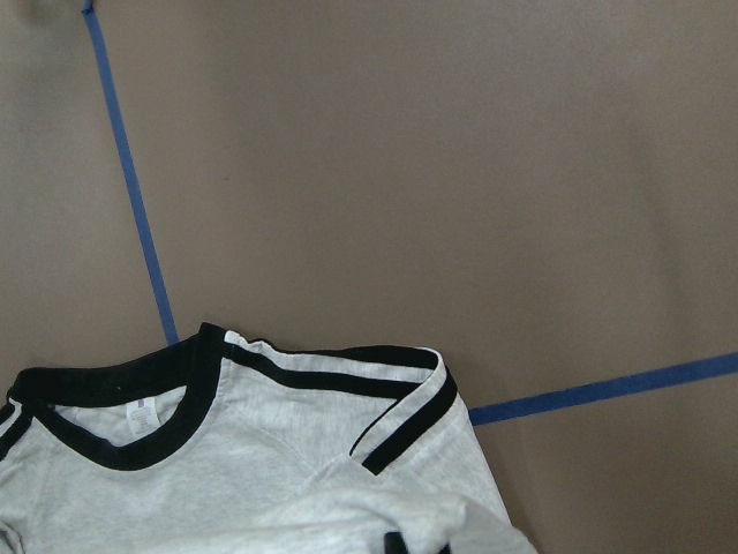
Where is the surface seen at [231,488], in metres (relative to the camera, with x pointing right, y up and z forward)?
(-0.093, -0.142, 0.355)

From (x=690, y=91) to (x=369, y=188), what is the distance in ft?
0.578

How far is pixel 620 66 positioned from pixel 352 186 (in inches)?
6.30

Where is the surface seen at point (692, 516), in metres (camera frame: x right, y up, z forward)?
(0.165, -0.123, 0.271)

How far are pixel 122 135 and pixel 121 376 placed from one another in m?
0.174

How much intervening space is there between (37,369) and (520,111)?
0.397 meters

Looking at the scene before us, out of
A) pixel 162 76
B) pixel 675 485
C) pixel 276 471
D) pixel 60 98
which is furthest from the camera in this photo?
pixel 60 98

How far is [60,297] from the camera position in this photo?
40.4 centimetres

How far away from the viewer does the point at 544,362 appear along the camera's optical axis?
29.2 centimetres

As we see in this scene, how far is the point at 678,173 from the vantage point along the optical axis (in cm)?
27.3

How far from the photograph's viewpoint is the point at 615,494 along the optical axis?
28.2cm

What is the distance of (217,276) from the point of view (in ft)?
1.178

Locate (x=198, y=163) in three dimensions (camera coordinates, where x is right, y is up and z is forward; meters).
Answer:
(-0.116, 0.076, 0.362)

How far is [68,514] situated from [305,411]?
0.221 metres

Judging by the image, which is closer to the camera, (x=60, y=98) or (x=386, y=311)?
(x=386, y=311)

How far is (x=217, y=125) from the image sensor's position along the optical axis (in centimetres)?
35.6

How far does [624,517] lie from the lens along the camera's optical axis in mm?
280

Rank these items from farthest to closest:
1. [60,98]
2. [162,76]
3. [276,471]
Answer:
[60,98] > [162,76] > [276,471]

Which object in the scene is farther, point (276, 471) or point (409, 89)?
point (276, 471)

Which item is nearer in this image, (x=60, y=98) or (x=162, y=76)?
(x=162, y=76)

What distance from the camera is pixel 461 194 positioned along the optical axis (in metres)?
0.305

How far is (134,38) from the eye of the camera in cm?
37.9

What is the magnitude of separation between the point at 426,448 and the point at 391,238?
121mm
